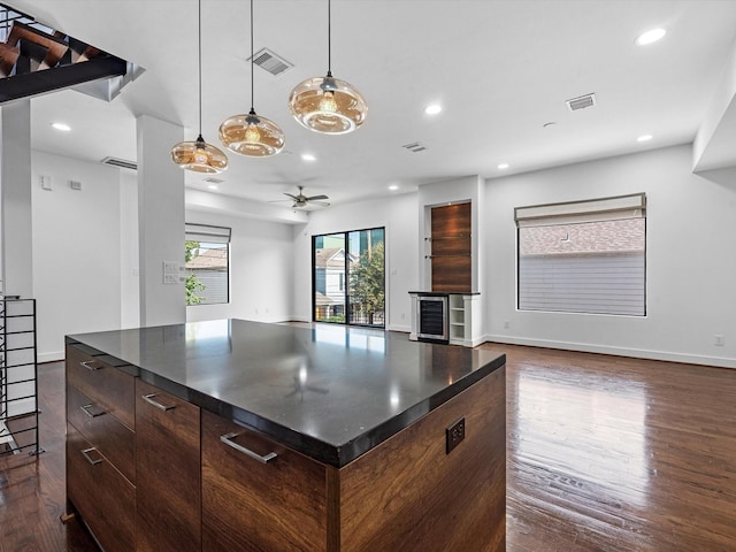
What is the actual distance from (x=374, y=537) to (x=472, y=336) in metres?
5.61

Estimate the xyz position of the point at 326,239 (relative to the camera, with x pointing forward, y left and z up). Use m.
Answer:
(9.19, 1.09, 0.94)

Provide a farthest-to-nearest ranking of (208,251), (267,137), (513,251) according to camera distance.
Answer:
(208,251) → (513,251) → (267,137)

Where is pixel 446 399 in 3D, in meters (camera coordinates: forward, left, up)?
(1.00, -0.22, -0.35)

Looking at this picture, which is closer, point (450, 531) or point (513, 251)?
point (450, 531)

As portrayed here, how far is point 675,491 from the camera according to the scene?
1984mm

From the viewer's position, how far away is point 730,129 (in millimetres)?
3389

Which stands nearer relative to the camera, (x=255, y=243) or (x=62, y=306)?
(x=62, y=306)

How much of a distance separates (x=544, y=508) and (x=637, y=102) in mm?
3915

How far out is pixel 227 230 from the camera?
8.11m

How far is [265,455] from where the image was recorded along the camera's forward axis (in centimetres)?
78

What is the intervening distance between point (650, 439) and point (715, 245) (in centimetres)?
356

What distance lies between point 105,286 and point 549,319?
7.13m

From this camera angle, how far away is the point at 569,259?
226 inches

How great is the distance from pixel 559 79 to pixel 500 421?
125 inches

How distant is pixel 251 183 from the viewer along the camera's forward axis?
6660 mm

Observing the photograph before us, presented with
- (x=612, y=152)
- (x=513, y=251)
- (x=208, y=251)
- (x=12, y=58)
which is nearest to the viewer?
(x=12, y=58)

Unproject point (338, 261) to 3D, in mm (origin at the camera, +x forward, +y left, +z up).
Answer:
(8945, 741, 363)

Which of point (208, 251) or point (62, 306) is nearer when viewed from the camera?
point (62, 306)

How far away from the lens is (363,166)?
574 centimetres

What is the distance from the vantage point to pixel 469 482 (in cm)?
113

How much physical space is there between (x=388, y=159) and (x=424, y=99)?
1.85 m

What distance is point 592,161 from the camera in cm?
544
